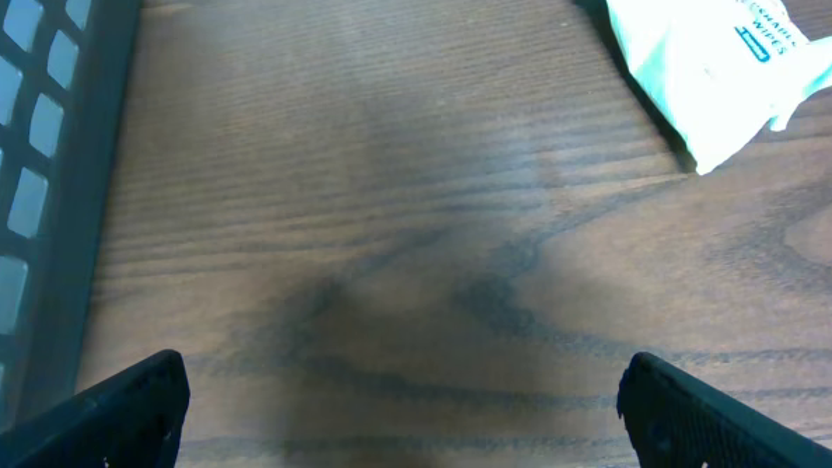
Check: the teal printed label seen at (x=762, y=55) lies to the left of the end effector? Answer: nope
Seen from my wrist camera, is the teal printed label seen at (x=762, y=55) above or below my line, and how far? Answer: up 52 mm
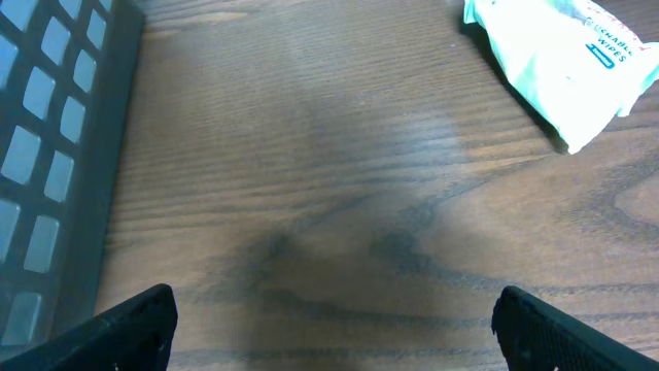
Check: the pale green packet seen at (x=580, y=66) lies to the left of the end effector? Answer: nope
Seen from my wrist camera, is the pale green packet seen at (x=580, y=66) above or below my line, and how far? Answer: up 51 mm
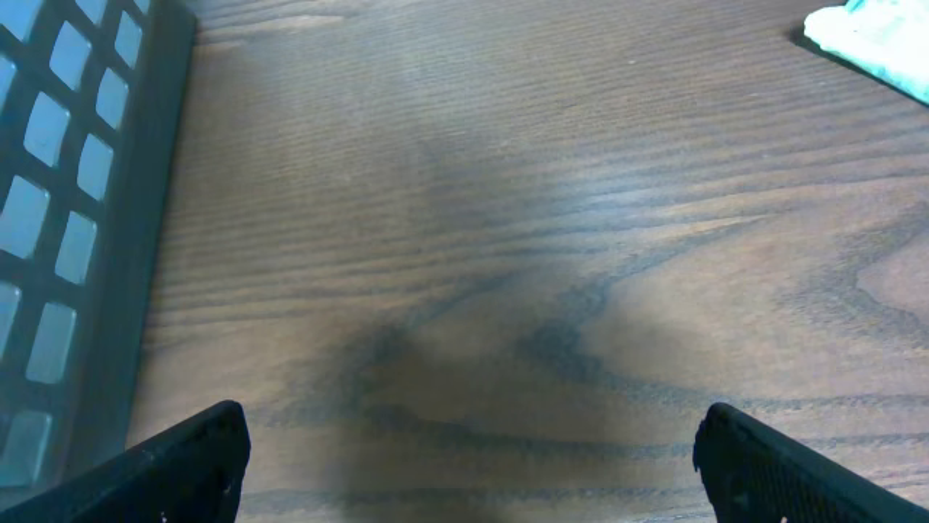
Check: the pale green packet seen at (x=873, y=31) lies to the left of the end effector? Answer: nope
Seen from my wrist camera, is the pale green packet seen at (x=873, y=31) above or below my line, and how far? Answer: up 73 mm
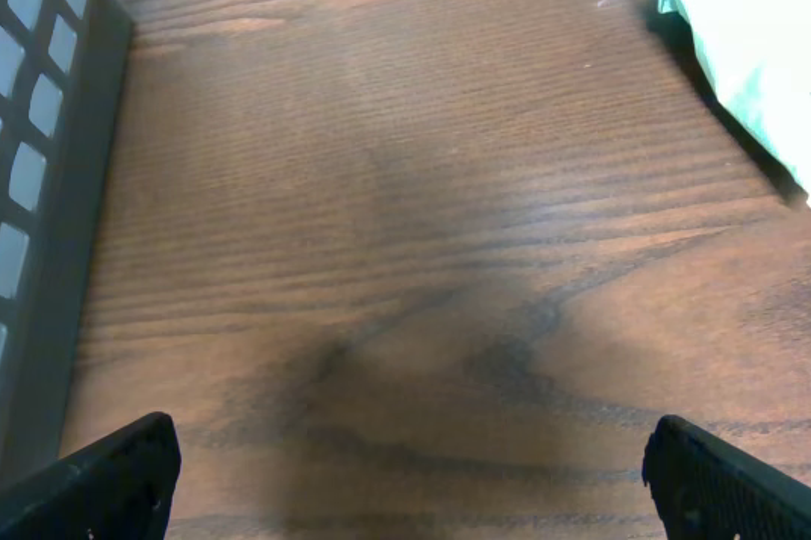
Check: the pale green packet seen at (x=792, y=49) lies to the left of the end effector? Answer: nope
Seen from my wrist camera, is the pale green packet seen at (x=792, y=49) above or below my line, and how far? Answer: up 66 mm
